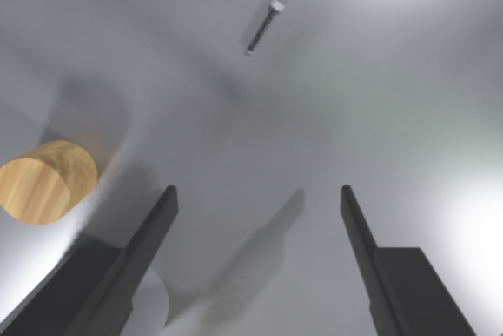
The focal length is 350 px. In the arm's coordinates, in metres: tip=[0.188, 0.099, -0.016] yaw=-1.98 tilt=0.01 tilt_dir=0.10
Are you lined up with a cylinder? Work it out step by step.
Cylinder: pixel (47, 182)
Spot straight below the gripper: (263, 164)
Gap right in the picture ≈ -0.116 m
Gap up in the picture ≈ 0.002 m
Picture right, in the arm's axes = (cos(yaw), sin(yaw)) = (cos(-1.98), sin(-1.98)) = (-0.398, -0.917)
Picture up, in the arm's axes = (-sin(yaw), cos(yaw)) = (0.917, -0.398)
Move = gap right × picture right + gap up × picture up = -0.116 × (-0.398, -0.917) + 0.002 × (0.917, -0.398) = (0.048, 0.106) m
Target = tip + move = (0.188, 0.099) + (0.048, 0.106) = (0.236, 0.205) m
Length of the move = √(0.048² + 0.106²) = 0.116 m
Lined up (within 0.02 m)? 0.116 ≥ 0.02, so no
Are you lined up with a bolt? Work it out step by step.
Bolt: pixel (271, 15)
Spot straight below the gripper: (263, 164)
Gap right in the picture ≈ 0.006 m
Gap up in the picture ≈ 0.089 m
Picture right, in the arm's axes = (cos(yaw), sin(yaw)) = (cos(-1.98), sin(-1.98)) = (-0.398, -0.917)
Picture up, in the arm's axes = (-sin(yaw), cos(yaw)) = (0.917, -0.398)
Move = gap right × picture right + gap up × picture up = 0.006 × (-0.398, -0.917) + 0.089 × (0.917, -0.398) = (0.079, -0.041) m
Target = tip + move = (0.188, 0.099) + (0.079, -0.041) = (0.267, 0.058) m
Length of the move = √(0.079² + (-0.041)²) = 0.089 m
Lined up (within 0.02 m)? 0.089 ≥ 0.02, so no
